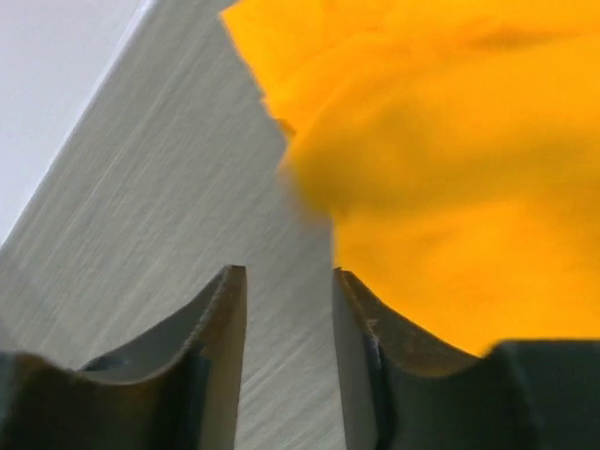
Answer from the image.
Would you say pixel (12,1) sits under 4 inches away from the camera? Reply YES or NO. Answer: NO
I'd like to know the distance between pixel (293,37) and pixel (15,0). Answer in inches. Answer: My estimate is 5.4 inches.
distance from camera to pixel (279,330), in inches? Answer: 10.3 inches or so.
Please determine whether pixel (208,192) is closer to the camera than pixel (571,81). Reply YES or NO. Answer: NO
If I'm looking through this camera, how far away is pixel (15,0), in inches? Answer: Looks like 8.7 inches.
